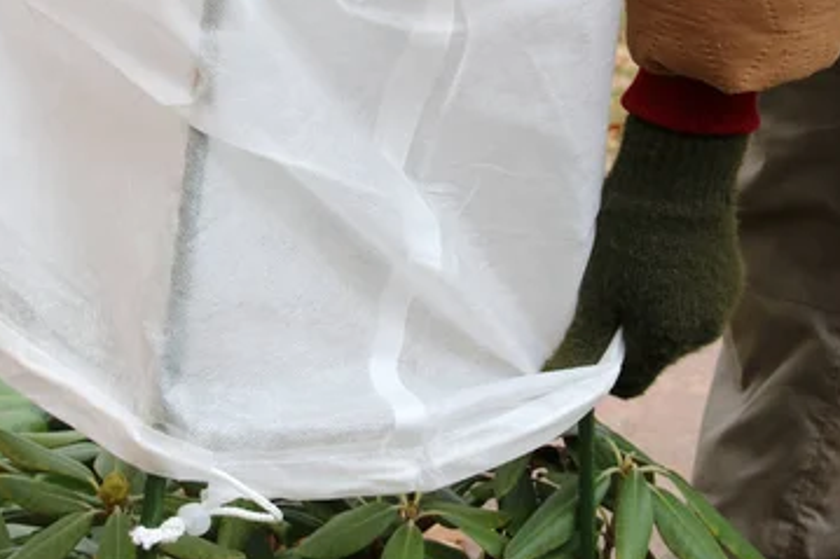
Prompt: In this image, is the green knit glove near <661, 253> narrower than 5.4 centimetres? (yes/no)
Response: No

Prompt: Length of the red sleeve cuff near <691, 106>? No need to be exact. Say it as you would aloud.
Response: Nine centimetres

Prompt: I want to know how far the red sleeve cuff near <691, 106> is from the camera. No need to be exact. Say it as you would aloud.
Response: One hundred seventy centimetres

